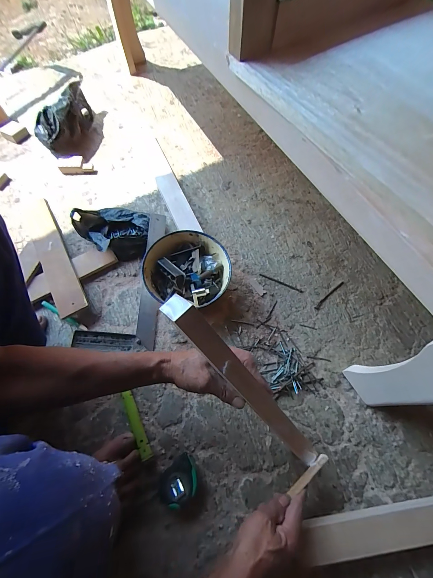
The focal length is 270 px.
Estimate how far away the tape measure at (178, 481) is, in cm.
47.1
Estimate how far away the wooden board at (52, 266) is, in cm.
66.0
